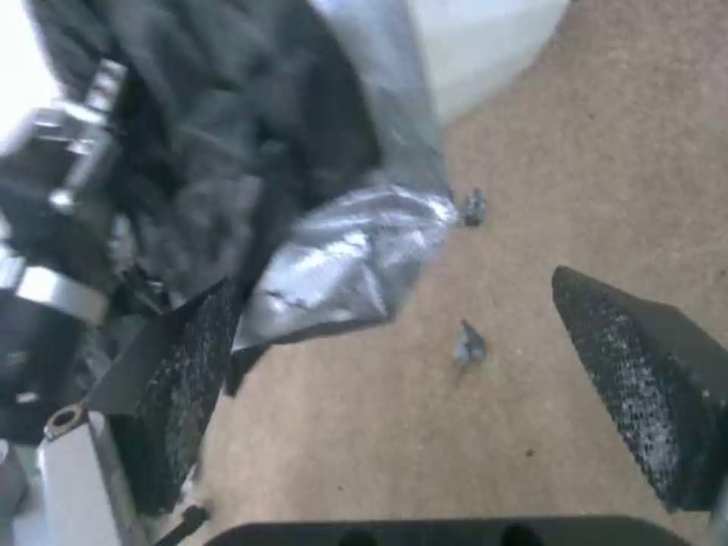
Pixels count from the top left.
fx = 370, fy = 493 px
**how far away is the spot at column 644, row 270 from the camera in this shot
In inches, please.**
About 16.3 inches

**Find the depth of the spot at column 694, row 286. In inches, please.**
About 15.2 inches

**What's the camera's distance to the spot at column 682, row 274? In inches, please.**
About 15.5 inches

